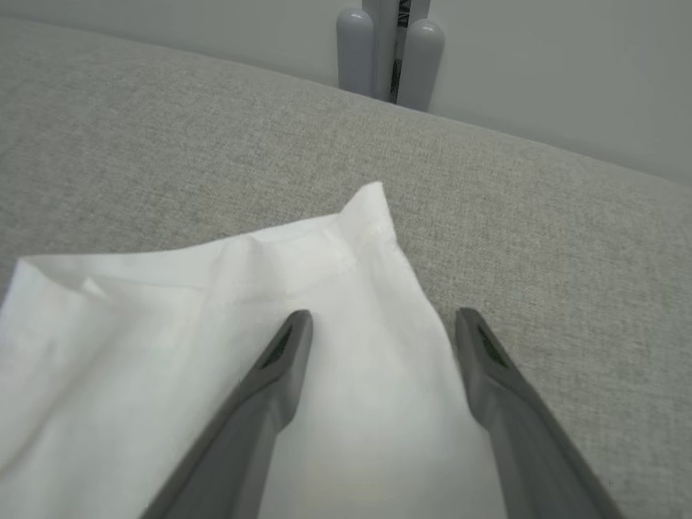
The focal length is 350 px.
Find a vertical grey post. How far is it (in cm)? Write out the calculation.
Position in the image: (354, 20)
Edge pixels: (337, 52), (373, 52)
Size in pixels = 373 − 337 = 36 px
Actual size ≈ 3.9 cm
Depth = focal length × actual size ÷ size in pixels = 350 × 3.9 ÷ 36 = 37.9 cm
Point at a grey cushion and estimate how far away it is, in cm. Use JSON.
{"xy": [107, 145], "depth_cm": 11.7}
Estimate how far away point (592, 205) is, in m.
0.129
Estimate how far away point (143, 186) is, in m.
0.111
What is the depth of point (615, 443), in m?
0.090
